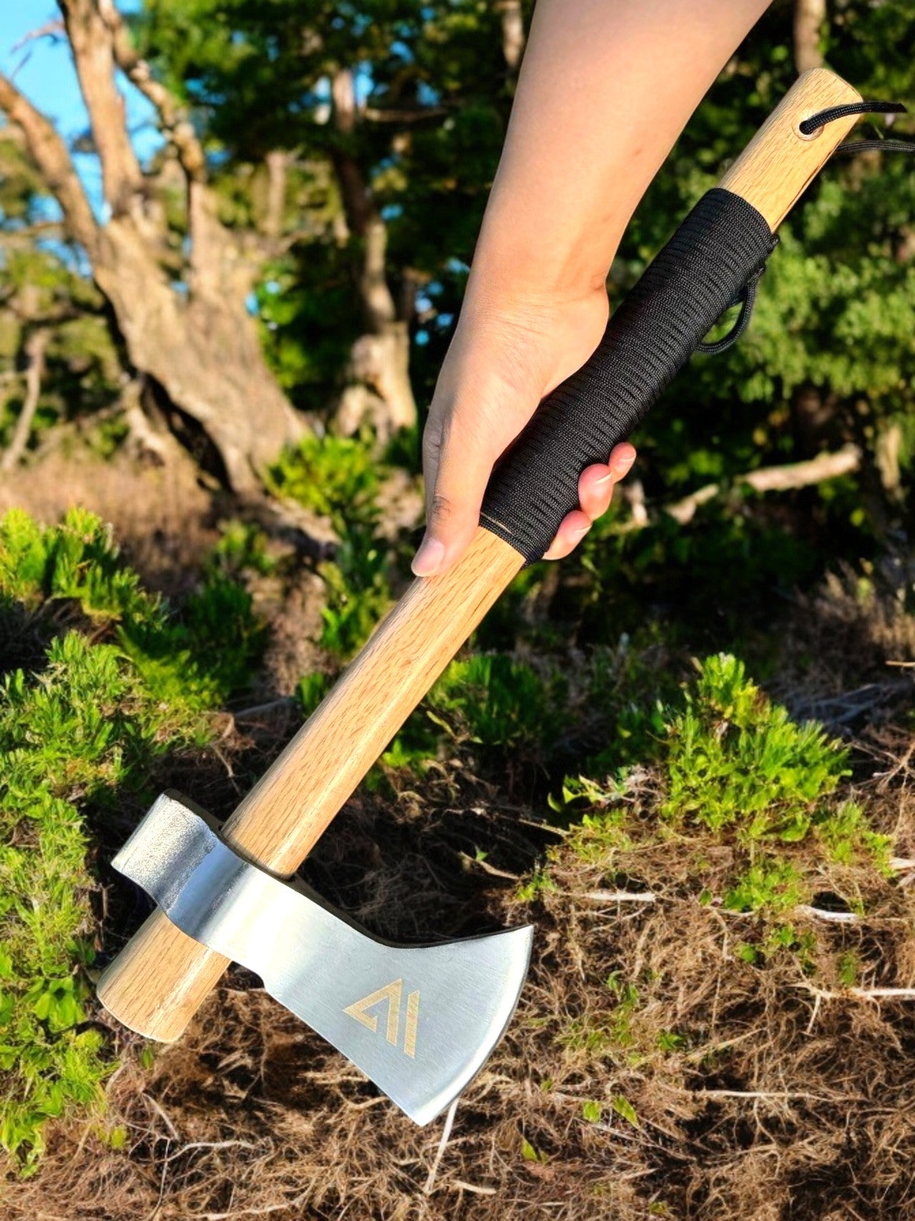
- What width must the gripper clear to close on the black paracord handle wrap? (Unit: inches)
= 1.1
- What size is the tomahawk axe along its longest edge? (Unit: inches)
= 16.5
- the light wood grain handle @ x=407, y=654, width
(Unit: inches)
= 1.0
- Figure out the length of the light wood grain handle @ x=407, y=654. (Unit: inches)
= 16.8
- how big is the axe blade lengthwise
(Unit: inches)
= 5.9
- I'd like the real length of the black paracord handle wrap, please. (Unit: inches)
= 6.1
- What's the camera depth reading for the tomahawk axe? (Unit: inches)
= 23.3
